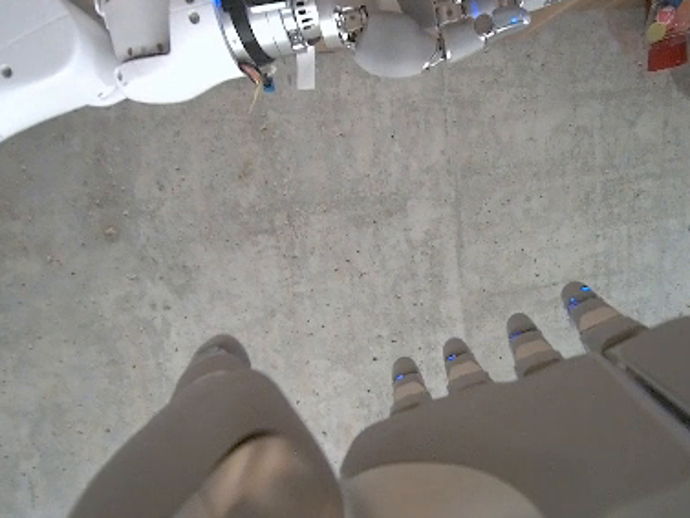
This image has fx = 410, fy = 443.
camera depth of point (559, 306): 915 millimeters
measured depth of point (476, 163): 859 millimeters
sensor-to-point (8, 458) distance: 816 millimeters
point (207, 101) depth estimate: 792 millimeters
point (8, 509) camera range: 826 millimeters
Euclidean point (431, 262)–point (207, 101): 518 millimeters
